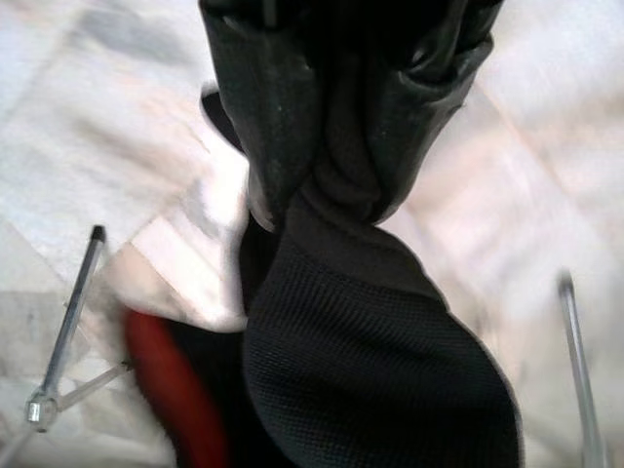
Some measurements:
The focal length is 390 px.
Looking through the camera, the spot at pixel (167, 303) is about thirty-six inches away.
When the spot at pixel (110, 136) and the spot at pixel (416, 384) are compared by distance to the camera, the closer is the spot at pixel (416, 384).
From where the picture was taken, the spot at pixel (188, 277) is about thirty-five inches away.
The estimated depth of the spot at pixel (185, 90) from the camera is twenty-seven inches.
